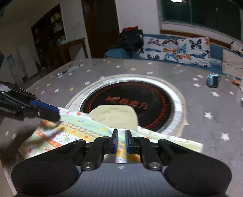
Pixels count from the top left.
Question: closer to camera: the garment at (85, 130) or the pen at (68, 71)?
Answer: the garment

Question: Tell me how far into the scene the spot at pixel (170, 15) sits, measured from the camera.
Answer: 1.80 m

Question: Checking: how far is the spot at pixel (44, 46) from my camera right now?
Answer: 3.01 m

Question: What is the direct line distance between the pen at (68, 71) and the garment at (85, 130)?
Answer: 0.50 m

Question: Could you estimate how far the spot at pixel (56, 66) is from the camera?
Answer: 3.28 m

